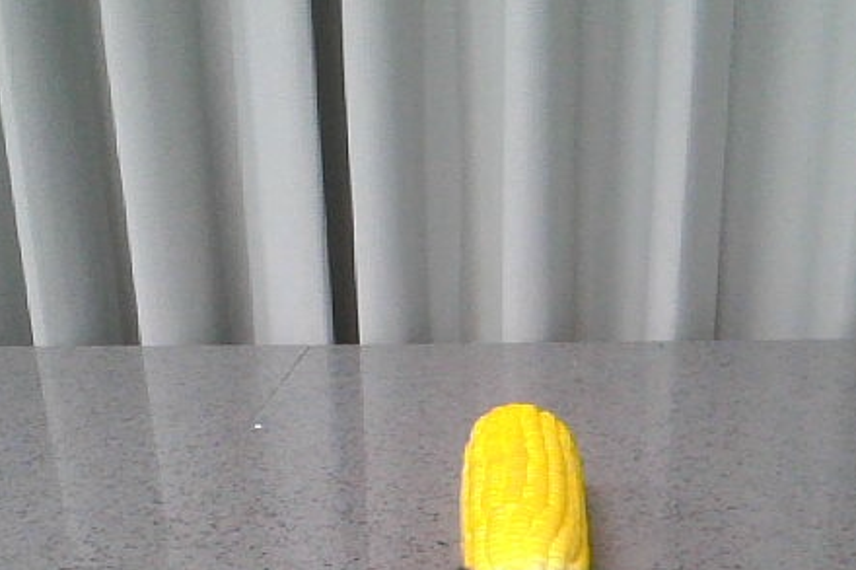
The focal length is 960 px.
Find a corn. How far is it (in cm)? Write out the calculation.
Location: (524, 506)
Endpoints: (462, 538), (588, 538)
Apparent size = 588 - 462 = 126 px
True size ≈ 4.4 cm
Distance = focal length × true size / apparent size = 960 × 4.4 / 126 = 33.5 cm
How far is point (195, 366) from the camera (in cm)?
70.6
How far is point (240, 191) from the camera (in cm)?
75.2
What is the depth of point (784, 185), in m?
0.714
